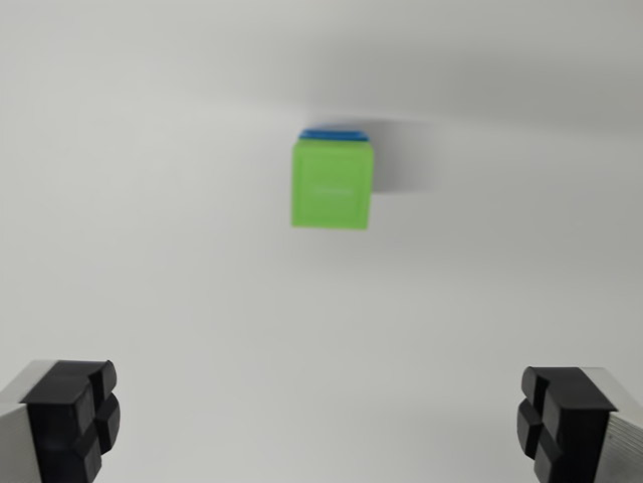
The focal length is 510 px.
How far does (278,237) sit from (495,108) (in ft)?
0.711

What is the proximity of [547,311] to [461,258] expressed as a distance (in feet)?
0.321

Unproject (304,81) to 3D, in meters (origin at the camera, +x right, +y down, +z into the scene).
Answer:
(-0.021, -0.134, 0.423)

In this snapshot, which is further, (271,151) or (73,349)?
(73,349)

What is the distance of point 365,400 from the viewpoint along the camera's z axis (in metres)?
0.508

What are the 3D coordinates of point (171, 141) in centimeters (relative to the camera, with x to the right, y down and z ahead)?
(-13.6, -8.7, 43.9)

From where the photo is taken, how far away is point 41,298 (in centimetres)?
48.3

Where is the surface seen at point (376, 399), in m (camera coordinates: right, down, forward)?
(0.046, 0.156, 0.508)

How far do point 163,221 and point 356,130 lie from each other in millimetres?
190

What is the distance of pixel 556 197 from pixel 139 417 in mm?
452

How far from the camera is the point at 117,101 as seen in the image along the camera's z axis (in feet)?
1.412

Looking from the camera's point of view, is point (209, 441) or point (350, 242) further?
point (209, 441)

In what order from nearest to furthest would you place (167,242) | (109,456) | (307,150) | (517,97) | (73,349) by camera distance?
1. (307,150)
2. (517,97)
3. (167,242)
4. (73,349)
5. (109,456)

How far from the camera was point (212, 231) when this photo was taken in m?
0.461

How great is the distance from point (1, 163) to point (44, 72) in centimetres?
9.0

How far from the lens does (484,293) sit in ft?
1.555

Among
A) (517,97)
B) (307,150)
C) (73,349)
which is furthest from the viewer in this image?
(73,349)

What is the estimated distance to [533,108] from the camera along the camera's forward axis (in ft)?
1.400

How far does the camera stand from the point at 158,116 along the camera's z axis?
43.3 cm

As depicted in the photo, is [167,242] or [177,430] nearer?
[167,242]

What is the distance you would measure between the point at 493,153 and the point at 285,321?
24.2cm

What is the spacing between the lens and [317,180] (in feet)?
1.118

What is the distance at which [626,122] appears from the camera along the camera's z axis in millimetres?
429
